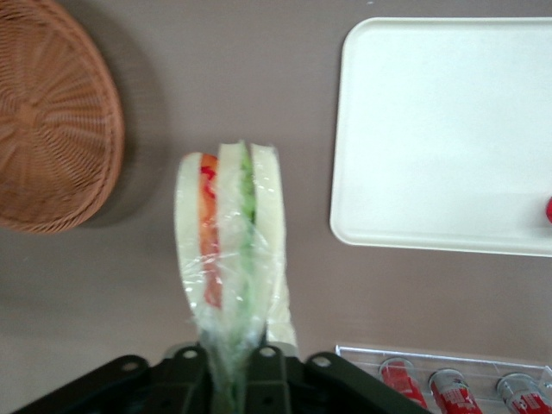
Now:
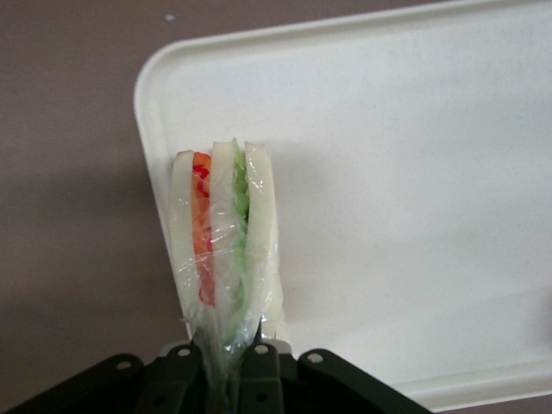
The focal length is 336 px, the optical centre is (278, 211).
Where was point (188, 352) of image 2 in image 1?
on the gripper
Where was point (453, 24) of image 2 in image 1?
[524, 29]
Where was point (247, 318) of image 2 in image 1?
moved
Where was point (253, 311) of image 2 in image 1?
moved
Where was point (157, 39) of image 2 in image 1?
[361, 13]
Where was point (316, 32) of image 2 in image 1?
[446, 23]
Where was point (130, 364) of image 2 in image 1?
on the gripper
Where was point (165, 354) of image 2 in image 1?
on the gripper
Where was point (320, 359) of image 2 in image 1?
on the gripper
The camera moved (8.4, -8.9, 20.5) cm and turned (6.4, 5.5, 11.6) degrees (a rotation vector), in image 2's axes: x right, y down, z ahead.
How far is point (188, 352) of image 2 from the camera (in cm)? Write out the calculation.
In image 1: it moves with the camera, so can't triangulate
Depth ~ 11.6 cm
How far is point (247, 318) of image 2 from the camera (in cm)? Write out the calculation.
In image 1: it moved, so can't triangulate
Depth ~ 13.7 cm
